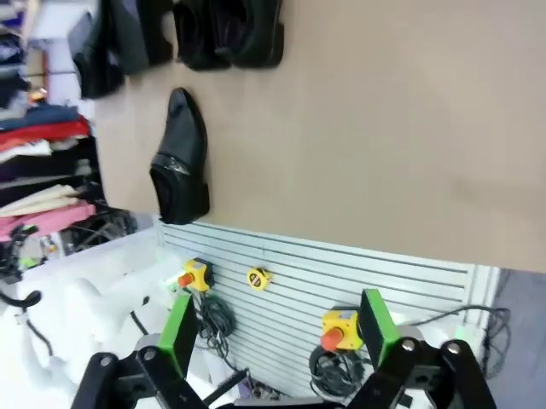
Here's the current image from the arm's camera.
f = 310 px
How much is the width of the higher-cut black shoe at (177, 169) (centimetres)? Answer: about 9.8 cm
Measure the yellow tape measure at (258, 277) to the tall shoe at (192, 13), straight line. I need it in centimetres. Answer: about 62.0 cm
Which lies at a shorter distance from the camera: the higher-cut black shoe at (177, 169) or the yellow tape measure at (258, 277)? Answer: the higher-cut black shoe
